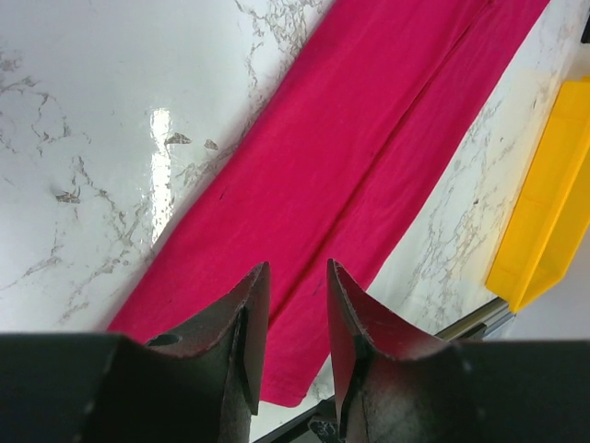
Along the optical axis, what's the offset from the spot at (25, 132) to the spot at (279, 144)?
Just about 7.9 cm.
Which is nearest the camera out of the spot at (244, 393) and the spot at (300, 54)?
The spot at (244, 393) is closer to the camera.
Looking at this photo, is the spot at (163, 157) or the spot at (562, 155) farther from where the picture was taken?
That would be the spot at (562, 155).
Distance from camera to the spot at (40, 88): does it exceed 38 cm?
no
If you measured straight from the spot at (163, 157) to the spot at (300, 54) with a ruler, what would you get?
I get 10.5 cm.
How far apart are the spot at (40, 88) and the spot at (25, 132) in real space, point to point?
I'd say 2.1 cm.
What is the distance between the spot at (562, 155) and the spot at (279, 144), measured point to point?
Around 47.4 cm.
